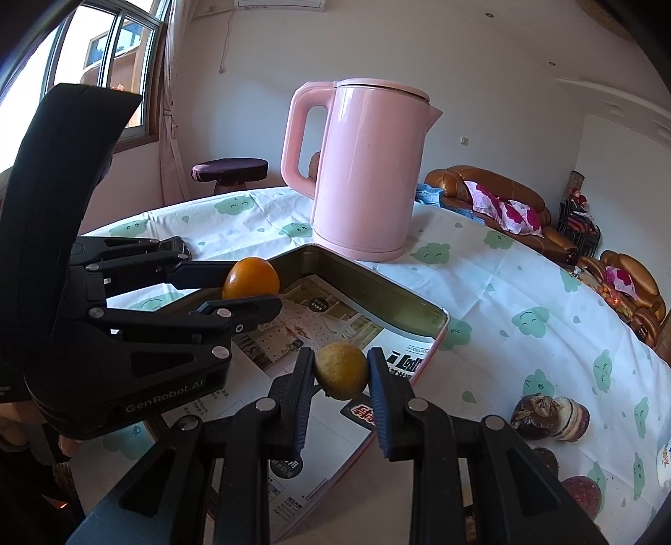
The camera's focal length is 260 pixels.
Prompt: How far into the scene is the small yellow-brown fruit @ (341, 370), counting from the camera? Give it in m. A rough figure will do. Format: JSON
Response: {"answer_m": 0.10}

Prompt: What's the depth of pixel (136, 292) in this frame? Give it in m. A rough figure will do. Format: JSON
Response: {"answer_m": 0.21}

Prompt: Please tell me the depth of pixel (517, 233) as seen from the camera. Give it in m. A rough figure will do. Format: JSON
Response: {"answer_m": 2.02}

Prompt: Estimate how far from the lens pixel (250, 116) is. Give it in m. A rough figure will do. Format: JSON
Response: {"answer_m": 1.80}

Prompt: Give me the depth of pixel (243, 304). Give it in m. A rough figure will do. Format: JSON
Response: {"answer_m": 0.13}

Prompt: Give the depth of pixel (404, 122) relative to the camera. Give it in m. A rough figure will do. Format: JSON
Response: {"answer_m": 0.24}

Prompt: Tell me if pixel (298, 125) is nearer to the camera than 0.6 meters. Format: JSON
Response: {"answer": true}

